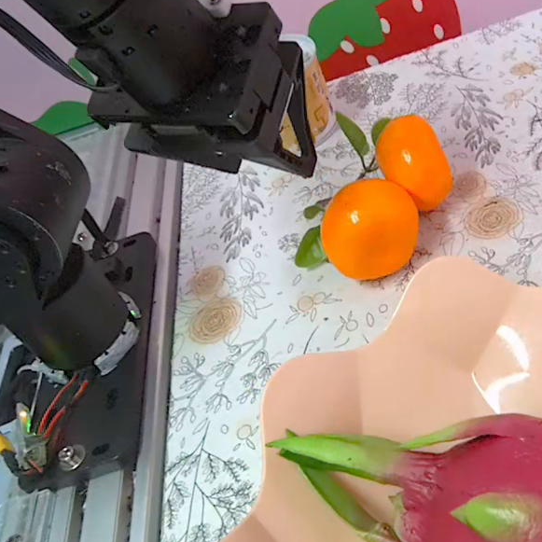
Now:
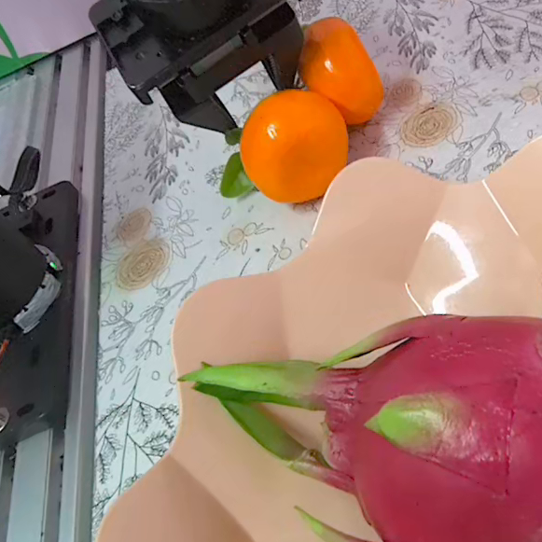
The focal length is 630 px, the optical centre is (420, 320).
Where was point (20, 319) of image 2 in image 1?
[99, 362]
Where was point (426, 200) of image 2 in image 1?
[498, 299]
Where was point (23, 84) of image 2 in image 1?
[105, 135]
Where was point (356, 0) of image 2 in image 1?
[426, 91]
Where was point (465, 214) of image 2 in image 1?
[533, 316]
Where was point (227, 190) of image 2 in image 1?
[299, 259]
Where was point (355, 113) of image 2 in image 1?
[427, 202]
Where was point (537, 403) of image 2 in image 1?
out of view
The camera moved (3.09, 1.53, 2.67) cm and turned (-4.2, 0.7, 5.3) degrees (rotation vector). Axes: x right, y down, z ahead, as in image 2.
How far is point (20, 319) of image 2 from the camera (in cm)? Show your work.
In image 1: (99, 362)
Lens distortion: small
Without the rotation = (99, 362) rotated by (4.2, -0.7, -5.3) degrees = (94, 346)
Parallax in x = 94 - 20 = 74 px
Pixels from centre = 94 - 420 = -326 px
Depth = (focal length * move right - pixels from centre * move ahead) / parallax = (630 * 3.09 - (-326) * 2.67) / 74 = (1946.7 - (-870.42)) / 74 = 2817.12 / 74 = 38.1 cm
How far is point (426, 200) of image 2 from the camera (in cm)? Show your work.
In image 1: (498, 299)
Lens distortion: small, but non-square pixels can throw off triangulation
Depth by eye: about 29.2 cm
